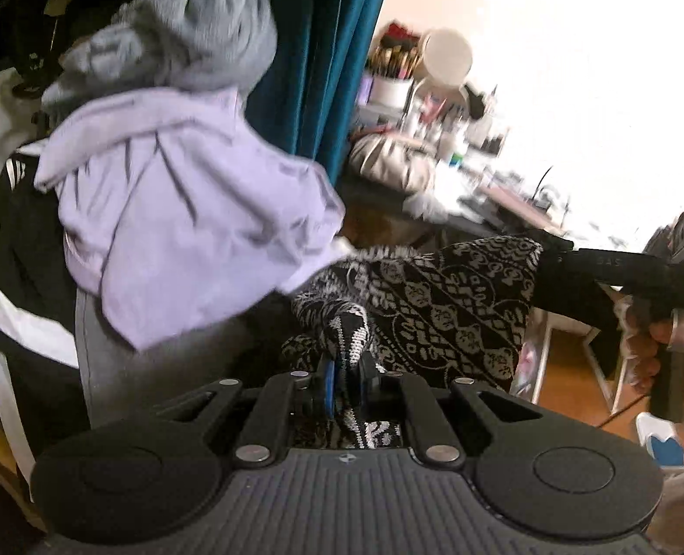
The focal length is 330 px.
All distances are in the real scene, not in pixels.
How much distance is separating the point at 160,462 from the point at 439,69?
1093 mm

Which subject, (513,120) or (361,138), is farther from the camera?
(513,120)

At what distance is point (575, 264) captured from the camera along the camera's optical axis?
0.272 m

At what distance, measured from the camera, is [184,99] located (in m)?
0.307

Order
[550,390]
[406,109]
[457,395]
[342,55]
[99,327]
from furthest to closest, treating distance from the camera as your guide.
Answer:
1. [550,390]
2. [406,109]
3. [342,55]
4. [99,327]
5. [457,395]

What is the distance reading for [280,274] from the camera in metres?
0.335

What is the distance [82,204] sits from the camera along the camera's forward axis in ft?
0.801

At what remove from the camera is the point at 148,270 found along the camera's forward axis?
255 millimetres

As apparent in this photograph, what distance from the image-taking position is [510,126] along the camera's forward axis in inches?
36.30

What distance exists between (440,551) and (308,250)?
0.345 m

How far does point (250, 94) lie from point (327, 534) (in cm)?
54.8

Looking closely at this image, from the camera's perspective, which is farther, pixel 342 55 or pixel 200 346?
pixel 342 55

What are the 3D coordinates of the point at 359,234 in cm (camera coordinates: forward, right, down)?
(113.0, 6.1, -14.9)

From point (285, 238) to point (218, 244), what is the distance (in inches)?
2.68

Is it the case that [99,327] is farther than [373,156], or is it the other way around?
[373,156]

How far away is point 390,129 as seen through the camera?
767 mm

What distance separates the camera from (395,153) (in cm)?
67.3

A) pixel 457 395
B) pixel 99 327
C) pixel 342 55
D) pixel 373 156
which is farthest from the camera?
pixel 373 156

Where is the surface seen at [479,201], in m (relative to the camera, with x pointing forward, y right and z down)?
(0.809, 0.370, -0.204)

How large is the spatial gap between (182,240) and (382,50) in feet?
2.692

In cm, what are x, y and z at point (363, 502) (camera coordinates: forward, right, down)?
(4.6, 0.4, 3.8)

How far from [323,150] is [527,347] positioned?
105.2cm

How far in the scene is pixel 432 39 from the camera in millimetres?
798
